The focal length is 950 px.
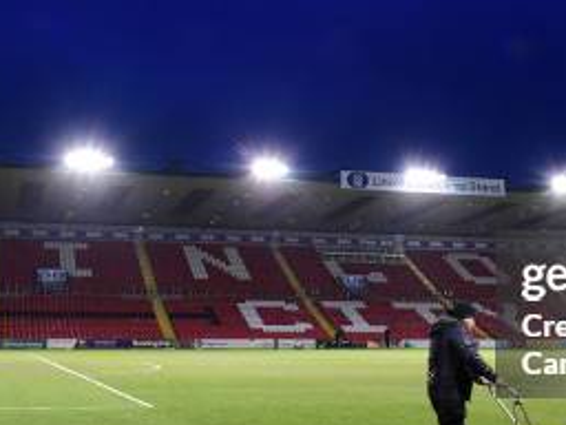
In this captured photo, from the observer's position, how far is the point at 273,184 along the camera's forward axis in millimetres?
60998

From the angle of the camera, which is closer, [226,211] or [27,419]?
[27,419]

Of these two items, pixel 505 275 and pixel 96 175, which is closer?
pixel 96 175

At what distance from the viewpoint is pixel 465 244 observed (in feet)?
259

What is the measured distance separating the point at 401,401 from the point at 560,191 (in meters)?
46.4

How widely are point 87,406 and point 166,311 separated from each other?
45.2m

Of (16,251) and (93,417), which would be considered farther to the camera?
(16,251)

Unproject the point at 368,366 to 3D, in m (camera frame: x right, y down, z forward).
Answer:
(3.22, 5.78, 35.79)

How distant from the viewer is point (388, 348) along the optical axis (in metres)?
60.2

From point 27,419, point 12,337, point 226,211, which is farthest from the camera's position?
point 226,211

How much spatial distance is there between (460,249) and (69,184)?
33581mm

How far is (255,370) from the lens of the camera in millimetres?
32878

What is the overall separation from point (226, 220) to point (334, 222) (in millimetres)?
8291

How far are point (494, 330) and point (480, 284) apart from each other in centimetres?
813

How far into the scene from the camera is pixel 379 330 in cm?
6360

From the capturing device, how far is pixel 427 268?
74.7m

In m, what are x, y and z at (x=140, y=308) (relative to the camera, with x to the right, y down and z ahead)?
(-9.15, 6.23, 63.02)

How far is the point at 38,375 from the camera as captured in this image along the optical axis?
28471 millimetres

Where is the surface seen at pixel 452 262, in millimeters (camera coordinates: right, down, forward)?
(13675, 4036, 76036)

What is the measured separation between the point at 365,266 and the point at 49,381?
49.8 metres

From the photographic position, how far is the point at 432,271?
243ft

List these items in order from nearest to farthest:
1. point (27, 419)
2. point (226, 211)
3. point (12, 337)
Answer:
point (27, 419) → point (12, 337) → point (226, 211)

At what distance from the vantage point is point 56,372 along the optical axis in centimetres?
2987
